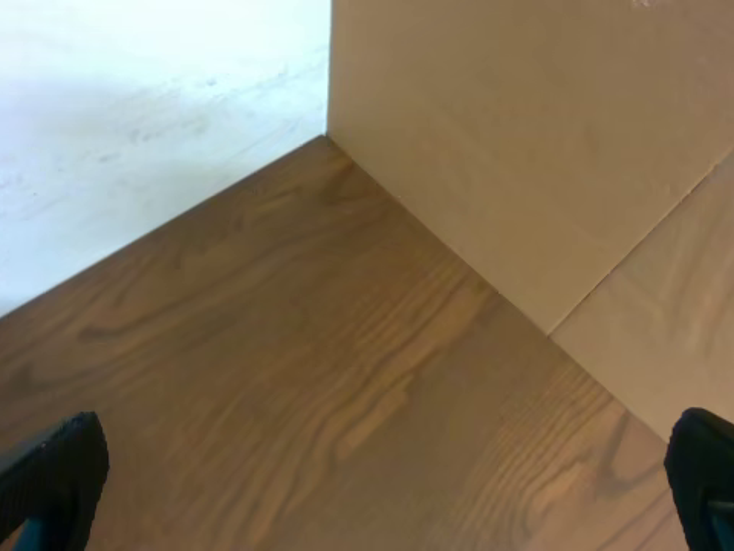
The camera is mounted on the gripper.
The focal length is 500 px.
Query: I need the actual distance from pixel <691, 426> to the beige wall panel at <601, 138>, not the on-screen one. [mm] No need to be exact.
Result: 354mm
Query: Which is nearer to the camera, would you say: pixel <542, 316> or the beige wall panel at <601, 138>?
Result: The beige wall panel at <601, 138>
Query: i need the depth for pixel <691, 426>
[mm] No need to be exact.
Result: 83mm
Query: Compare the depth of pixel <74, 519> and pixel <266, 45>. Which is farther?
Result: Pixel <266, 45>
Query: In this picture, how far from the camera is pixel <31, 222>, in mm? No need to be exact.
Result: 498mm
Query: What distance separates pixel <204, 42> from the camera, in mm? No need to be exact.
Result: 486mm
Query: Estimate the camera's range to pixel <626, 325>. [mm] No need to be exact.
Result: 476mm
